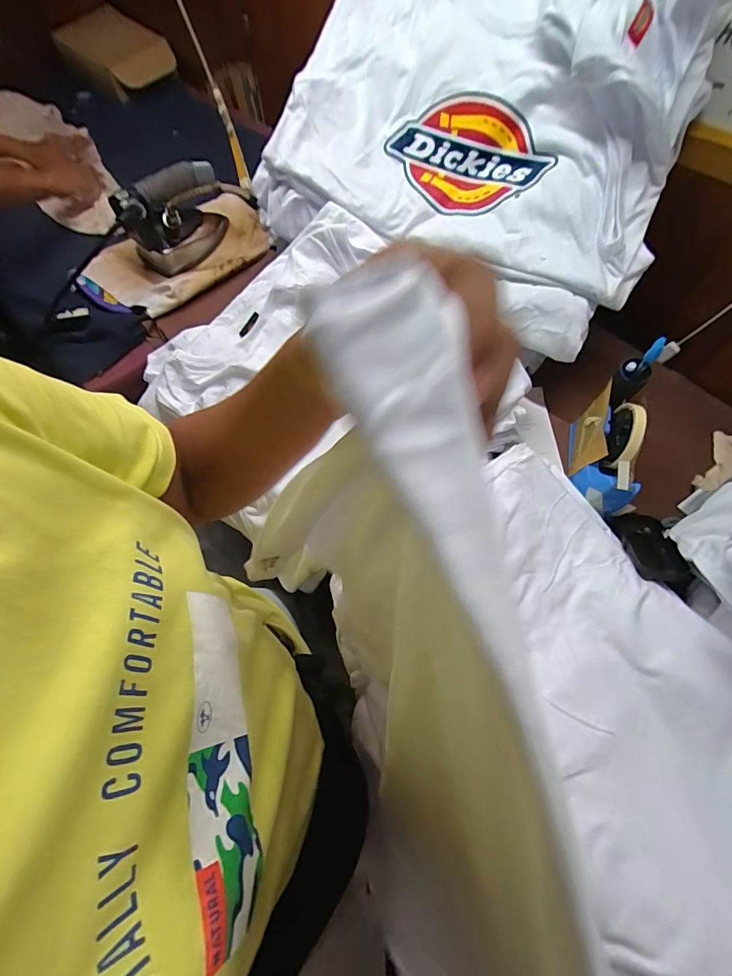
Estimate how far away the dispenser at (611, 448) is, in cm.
52.0
